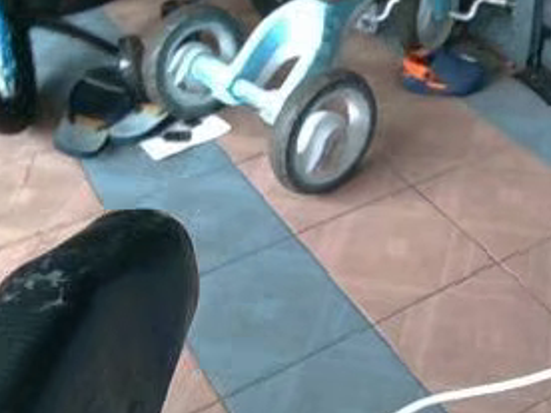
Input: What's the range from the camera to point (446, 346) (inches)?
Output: 37.2 inches
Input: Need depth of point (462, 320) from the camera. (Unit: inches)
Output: 38.2 inches
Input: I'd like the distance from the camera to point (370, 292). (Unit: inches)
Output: 40.3 inches
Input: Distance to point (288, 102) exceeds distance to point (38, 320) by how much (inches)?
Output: 39.7 inches
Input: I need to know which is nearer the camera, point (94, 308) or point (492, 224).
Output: Point (94, 308)
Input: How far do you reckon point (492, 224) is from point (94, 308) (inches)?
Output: 42.0 inches
